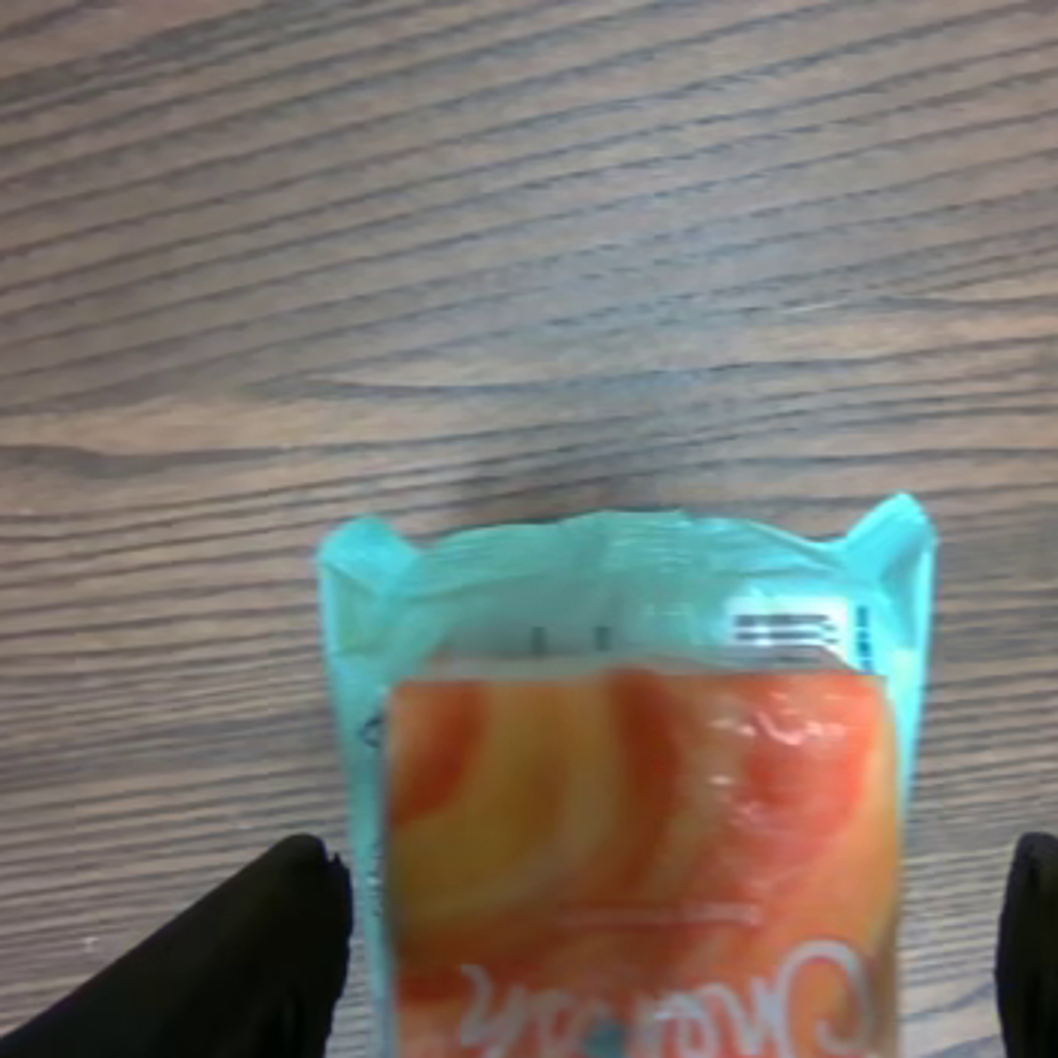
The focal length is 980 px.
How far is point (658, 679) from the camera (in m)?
0.099
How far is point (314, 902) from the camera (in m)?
0.088
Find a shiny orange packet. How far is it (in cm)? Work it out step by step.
Location: (643, 815)
Edges: (387, 875), (899, 875)
Span in pixels = 899 - 387 = 512 px
Real span: about 5.1 cm
Distance from the camera = focal length * real span / span in pixels = 980 * 5.1 / 512 = 9.8 cm
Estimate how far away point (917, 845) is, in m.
0.232
